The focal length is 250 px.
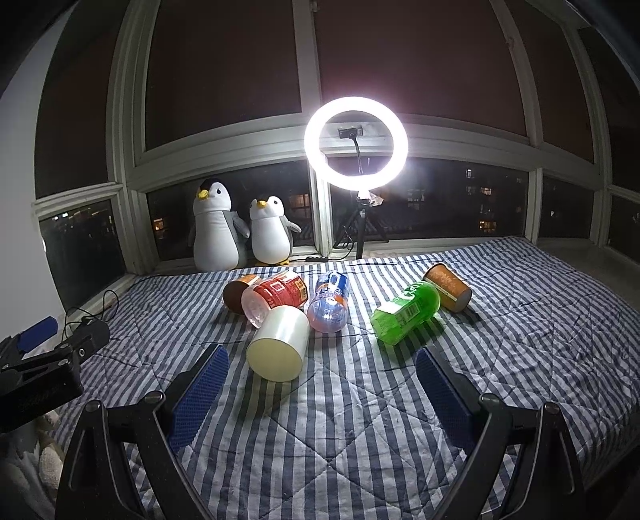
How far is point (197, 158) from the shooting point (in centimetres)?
65.5

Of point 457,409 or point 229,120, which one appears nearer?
point 457,409

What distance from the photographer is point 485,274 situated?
53.2cm

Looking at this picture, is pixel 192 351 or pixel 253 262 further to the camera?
pixel 253 262

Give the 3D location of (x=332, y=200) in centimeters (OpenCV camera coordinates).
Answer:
(3.7, -24.6, 76.1)

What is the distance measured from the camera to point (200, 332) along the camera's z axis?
42.7cm

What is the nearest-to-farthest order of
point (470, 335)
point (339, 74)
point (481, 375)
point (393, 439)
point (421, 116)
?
point (393, 439), point (481, 375), point (470, 335), point (339, 74), point (421, 116)

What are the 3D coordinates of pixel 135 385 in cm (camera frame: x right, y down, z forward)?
(-29.5, 17.2, 28.1)

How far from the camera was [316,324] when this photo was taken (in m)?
0.40

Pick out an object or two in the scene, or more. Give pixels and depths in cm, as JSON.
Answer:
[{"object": "cup", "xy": [277, 345], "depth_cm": 28.8}, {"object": "striped bed", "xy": [359, 432], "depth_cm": 22.7}]

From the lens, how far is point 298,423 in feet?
0.80

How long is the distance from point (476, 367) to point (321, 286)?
0.29m

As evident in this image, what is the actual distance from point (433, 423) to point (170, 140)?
1006mm

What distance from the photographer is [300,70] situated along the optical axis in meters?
0.56

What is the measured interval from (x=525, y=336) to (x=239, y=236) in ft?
2.50

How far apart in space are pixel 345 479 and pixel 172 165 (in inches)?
35.95

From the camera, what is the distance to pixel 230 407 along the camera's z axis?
0.27m

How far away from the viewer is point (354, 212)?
0.72m
